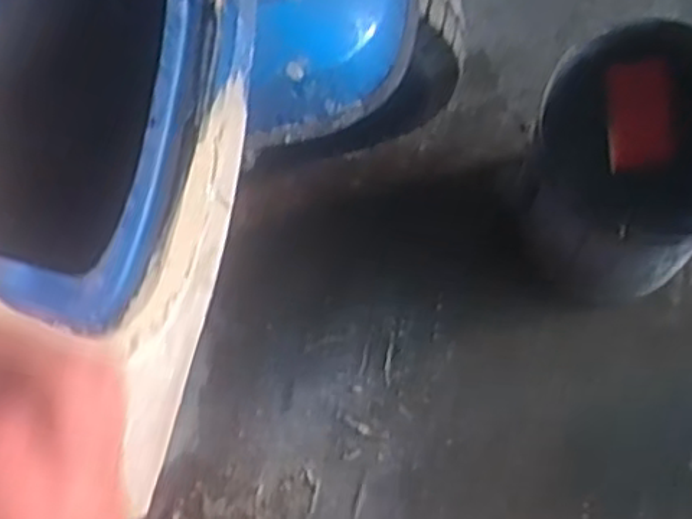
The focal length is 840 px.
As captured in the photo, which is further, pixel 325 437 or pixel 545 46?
pixel 545 46

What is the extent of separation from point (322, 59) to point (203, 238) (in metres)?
0.278

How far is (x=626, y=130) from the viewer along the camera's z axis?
3.183 feet

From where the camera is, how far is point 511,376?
1206 mm

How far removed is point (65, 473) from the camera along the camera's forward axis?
22.2cm

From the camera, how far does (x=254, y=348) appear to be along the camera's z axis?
1.257 meters

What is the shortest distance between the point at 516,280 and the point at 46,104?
868mm

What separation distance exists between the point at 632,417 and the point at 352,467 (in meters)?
0.405

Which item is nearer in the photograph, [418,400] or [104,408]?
[104,408]

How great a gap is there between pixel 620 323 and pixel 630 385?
0.090 metres

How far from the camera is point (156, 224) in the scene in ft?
1.547

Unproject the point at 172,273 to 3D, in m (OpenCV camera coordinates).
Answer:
(-0.095, 0.007, 0.467)

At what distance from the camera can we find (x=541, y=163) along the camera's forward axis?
104.6cm

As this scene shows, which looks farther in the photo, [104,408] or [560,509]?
[560,509]

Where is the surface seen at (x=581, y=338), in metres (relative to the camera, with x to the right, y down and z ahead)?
(0.341, 0.114, 1.206)

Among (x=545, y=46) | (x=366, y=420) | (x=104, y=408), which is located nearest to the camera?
(x=104, y=408)

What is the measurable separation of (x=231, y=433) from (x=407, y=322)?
0.303 m

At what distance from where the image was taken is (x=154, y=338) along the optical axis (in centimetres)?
44.3

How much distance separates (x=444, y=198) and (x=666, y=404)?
1.449 feet

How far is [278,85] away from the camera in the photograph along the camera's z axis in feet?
2.301

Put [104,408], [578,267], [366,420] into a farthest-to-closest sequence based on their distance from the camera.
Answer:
[366,420] > [578,267] > [104,408]

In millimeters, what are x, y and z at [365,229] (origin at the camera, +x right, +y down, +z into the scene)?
(30, -45, 1290)

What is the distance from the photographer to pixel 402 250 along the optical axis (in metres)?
1.271
